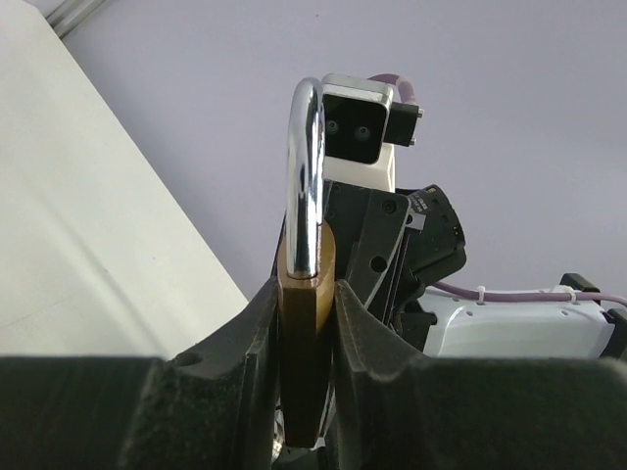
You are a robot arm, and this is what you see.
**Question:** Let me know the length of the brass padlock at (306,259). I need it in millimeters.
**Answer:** 106 millimeters.

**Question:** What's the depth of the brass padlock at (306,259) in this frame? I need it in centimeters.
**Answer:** 9.8 centimeters.

